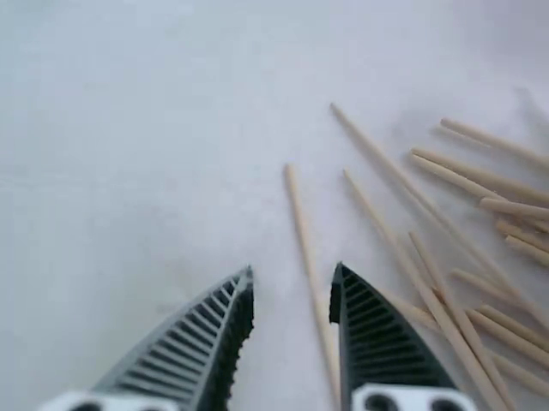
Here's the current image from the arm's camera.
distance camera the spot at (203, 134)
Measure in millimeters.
218

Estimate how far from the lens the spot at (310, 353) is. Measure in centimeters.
16.7

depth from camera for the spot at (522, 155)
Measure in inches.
7.2

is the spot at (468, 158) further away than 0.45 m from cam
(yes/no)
No.

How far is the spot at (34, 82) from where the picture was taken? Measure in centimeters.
25.6

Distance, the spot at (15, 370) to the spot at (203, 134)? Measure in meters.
0.149

